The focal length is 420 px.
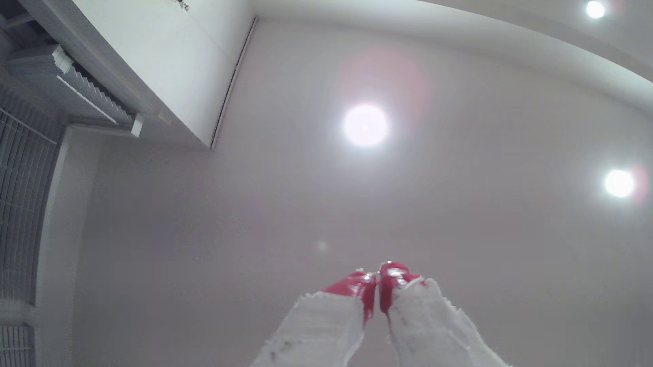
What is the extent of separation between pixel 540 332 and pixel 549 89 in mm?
575

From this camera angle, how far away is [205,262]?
0.819 m

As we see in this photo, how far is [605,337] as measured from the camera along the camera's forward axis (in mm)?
771

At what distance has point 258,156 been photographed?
2.805 ft

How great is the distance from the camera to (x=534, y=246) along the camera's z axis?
0.817 metres

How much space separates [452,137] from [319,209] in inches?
12.45

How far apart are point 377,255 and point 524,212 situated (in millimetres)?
335

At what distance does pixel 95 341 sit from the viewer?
794mm

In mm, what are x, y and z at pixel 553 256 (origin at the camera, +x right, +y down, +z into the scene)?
(464, 142, 811)

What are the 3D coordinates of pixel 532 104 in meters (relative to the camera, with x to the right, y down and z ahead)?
(0.444, -0.209, 0.877)

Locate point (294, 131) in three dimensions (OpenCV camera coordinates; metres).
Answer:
(-0.102, -0.127, 0.863)

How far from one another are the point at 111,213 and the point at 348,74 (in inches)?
24.99

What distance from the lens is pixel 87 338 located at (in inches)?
31.29

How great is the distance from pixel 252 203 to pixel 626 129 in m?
0.973

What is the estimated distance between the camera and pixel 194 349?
0.788m

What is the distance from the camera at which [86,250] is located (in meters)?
0.829

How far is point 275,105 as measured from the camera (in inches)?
34.41

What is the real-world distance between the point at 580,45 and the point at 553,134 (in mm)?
236
